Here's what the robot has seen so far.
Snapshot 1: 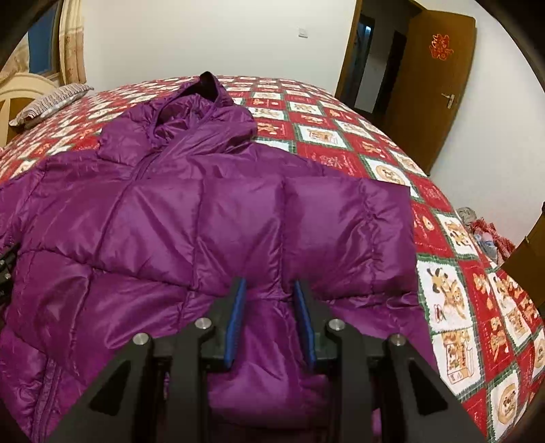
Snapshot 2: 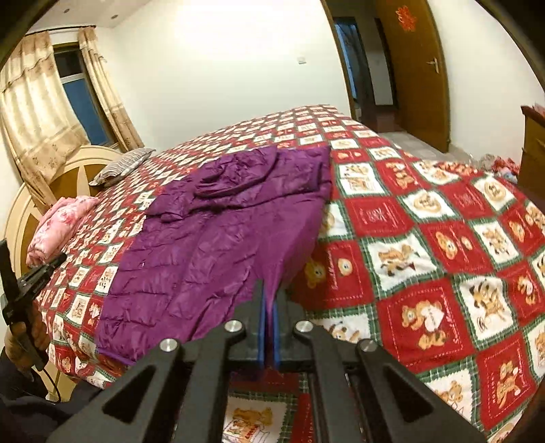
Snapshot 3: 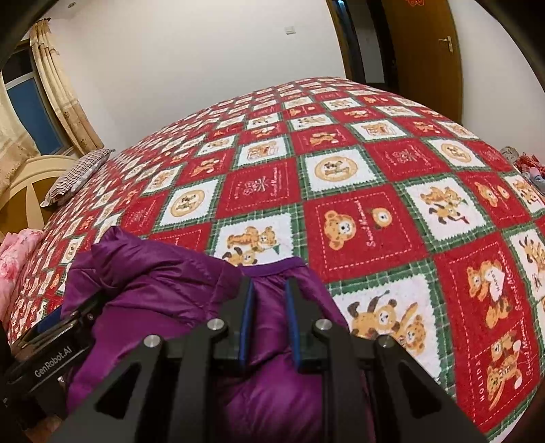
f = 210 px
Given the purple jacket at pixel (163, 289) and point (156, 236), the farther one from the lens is point (156, 236).
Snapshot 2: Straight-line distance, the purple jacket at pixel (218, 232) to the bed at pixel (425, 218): 0.31 m.
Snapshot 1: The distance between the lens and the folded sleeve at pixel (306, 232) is 0.12 m.
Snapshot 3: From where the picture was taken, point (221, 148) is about 0.36 m away.
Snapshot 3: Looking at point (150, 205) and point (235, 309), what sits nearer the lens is point (235, 309).
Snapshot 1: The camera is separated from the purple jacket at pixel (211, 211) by 0.12 m.
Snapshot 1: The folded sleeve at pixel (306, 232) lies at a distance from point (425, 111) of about 2.28 m.
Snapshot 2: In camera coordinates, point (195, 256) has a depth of 0.29 m.
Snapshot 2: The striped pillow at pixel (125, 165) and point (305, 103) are 1.92 m apart.
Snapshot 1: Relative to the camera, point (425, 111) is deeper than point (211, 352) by 1.27 m.
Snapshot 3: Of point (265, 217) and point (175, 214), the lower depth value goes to point (265, 217).
